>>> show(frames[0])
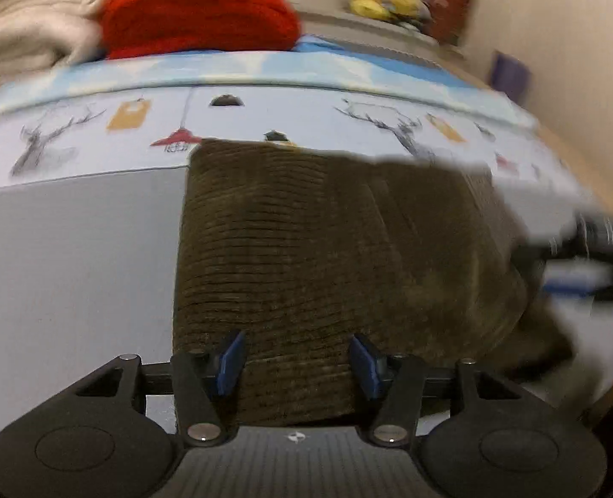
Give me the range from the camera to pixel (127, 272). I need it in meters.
0.231

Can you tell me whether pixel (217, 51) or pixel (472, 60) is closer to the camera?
pixel (217, 51)

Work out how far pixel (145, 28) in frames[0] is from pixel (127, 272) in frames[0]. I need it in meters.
0.772

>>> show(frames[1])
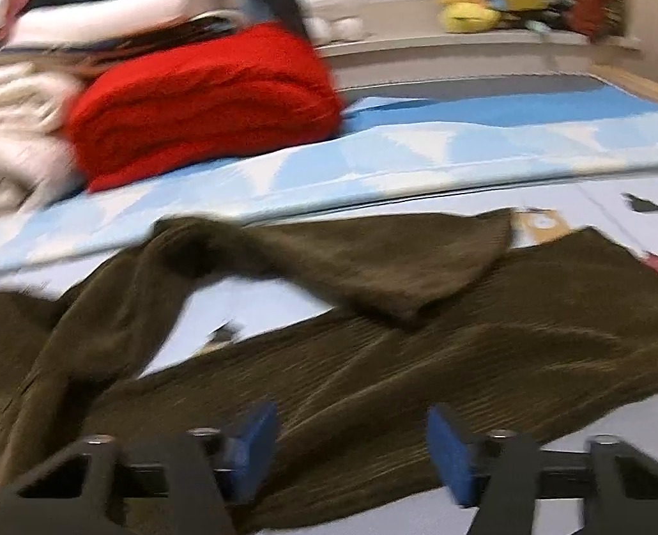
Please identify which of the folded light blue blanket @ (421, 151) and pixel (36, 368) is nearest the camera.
pixel (36, 368)

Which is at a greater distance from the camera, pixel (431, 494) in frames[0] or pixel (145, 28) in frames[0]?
pixel (145, 28) in frames[0]

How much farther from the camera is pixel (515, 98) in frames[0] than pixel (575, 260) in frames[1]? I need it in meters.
0.683

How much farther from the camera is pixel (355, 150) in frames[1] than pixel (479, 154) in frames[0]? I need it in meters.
0.294

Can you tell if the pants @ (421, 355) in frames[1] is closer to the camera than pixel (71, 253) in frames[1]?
yes

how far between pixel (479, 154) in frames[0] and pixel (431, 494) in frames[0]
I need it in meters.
0.640

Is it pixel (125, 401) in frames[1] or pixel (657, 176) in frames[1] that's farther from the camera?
pixel (657, 176) in frames[1]

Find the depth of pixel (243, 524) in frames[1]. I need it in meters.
0.279

